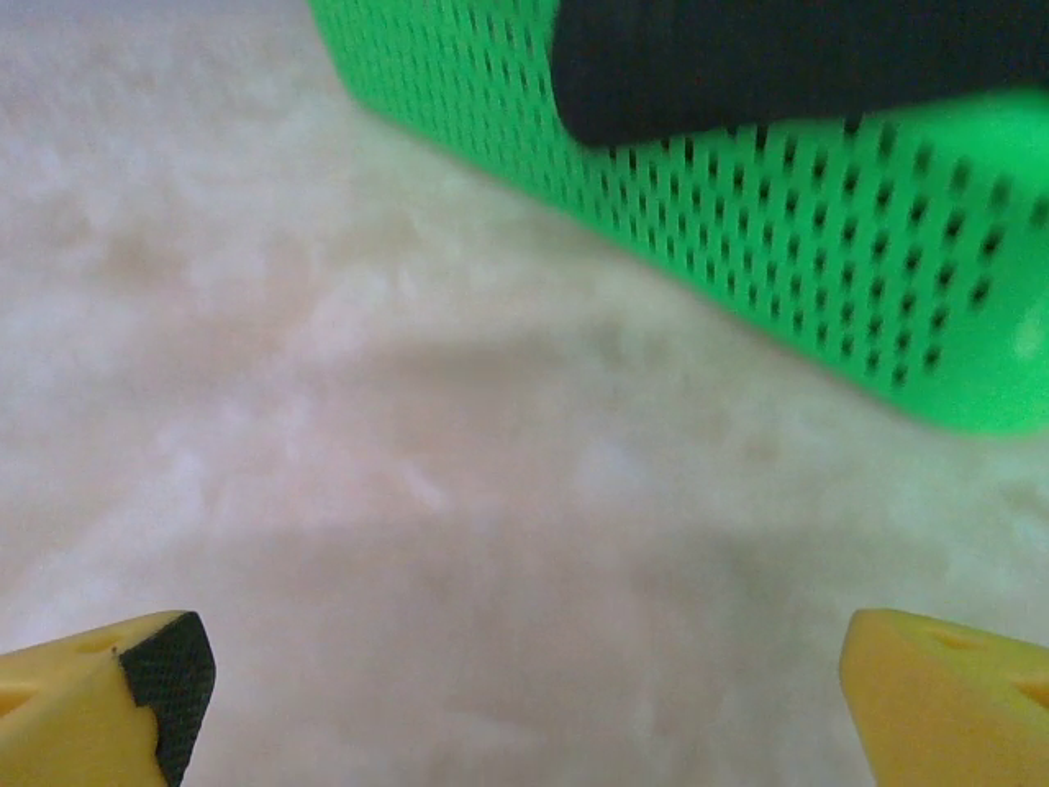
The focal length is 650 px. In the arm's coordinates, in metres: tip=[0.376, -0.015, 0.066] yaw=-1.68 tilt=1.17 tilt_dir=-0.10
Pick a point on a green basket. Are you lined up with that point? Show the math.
Green basket: pixel (882, 241)
Spot straight below the gripper: (533, 736)
Gap right in the picture ≈ 0.081 m
Gap up in the picture ≈ 0.087 m
Picture right, in the arm's axes = (cos(yaw), sin(yaw)) = (cos(-1.68), sin(-1.68)) = (-0.109, -0.994)
Picture up, in the arm's axes = (-sin(yaw), cos(yaw)) = (0.994, -0.109)
Move = gap right × picture right + gap up × picture up = 0.081 × (-0.109, -0.994) + 0.087 × (0.994, -0.109) = (0.078, -0.090) m
Target = tip + move = (0.376, -0.015) + (0.078, -0.090) = (0.454, -0.105) m
Distance to move = √(0.078² + (-0.090)²) = 0.119 m
Lined up (within 0.02 m)? 0.119 ≥ 0.02, so no
